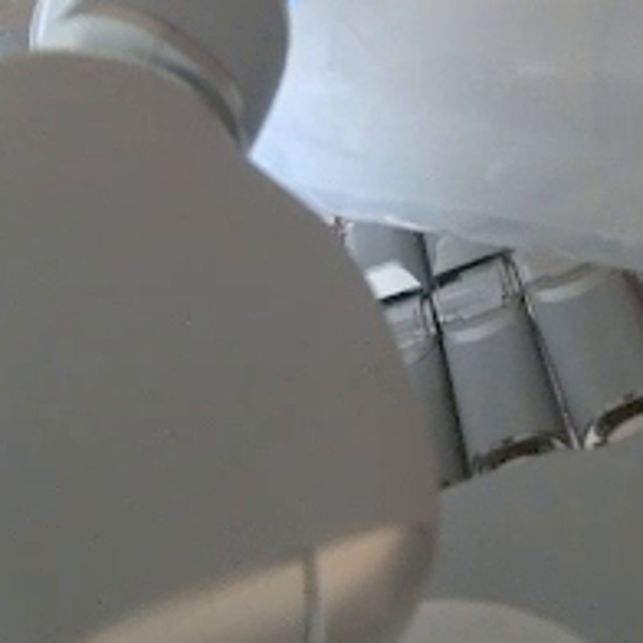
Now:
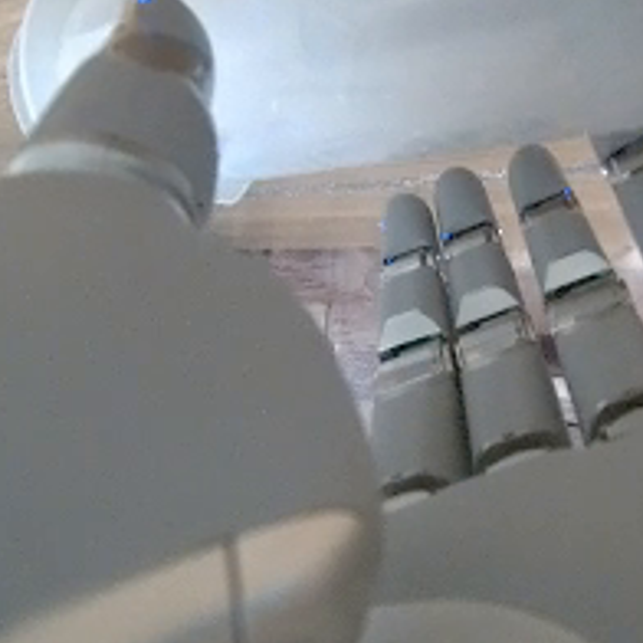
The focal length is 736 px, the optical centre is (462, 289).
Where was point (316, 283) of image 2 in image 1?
hidden
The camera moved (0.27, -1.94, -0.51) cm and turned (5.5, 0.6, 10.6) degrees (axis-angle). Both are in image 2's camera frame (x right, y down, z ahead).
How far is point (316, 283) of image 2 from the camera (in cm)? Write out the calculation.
Same point in image 1: hidden, so can't triangulate
Depth by eye: about 82.6 cm
